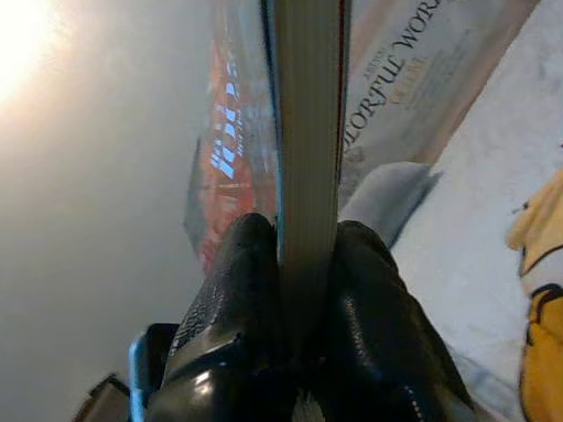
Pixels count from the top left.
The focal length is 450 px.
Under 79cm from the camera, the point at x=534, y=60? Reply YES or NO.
NO
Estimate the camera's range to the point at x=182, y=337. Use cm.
6.4
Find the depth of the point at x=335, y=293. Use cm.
7.0
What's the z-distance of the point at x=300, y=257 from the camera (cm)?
7.2
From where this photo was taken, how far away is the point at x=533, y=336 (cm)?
32.5
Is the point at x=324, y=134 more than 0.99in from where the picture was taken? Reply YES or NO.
YES
